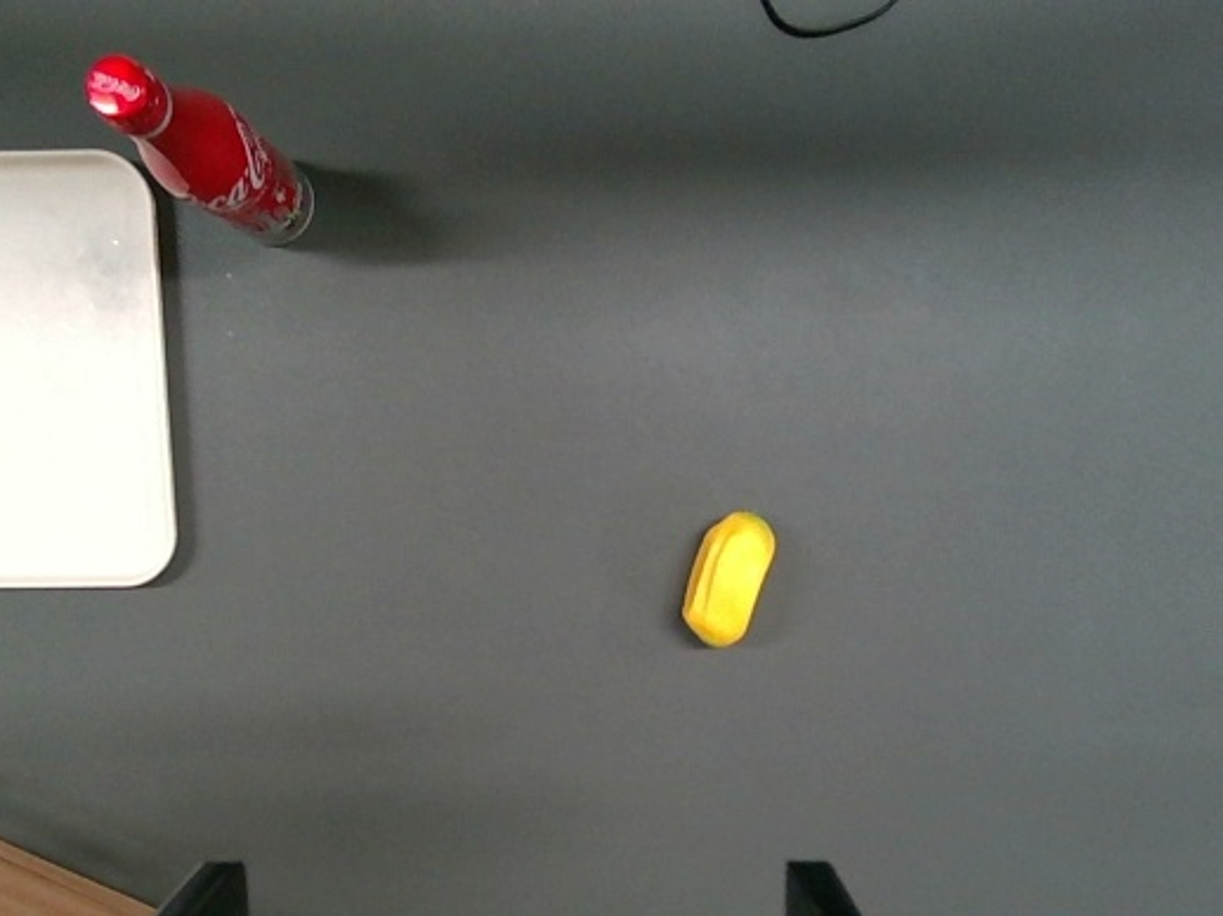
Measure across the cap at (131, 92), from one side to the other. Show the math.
Physical size ≈ 2.7 cm
Edges: (105, 119), (150, 74)
Size in pixels = √((150 - 105)² + (119 - 74)²) = 64 px
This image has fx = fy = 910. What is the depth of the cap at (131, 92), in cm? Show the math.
Depth = focal length · physical size / size in pixels = 910 · 2.7 / 64 = 38.4 cm
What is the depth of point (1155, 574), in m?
0.587
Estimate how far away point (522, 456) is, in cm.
57.6
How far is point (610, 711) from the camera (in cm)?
59.8
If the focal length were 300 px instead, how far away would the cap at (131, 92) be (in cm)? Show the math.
Depth = focal length · physical size / size in pixels = 300 · 2.7 / 64 = 12.7 cm
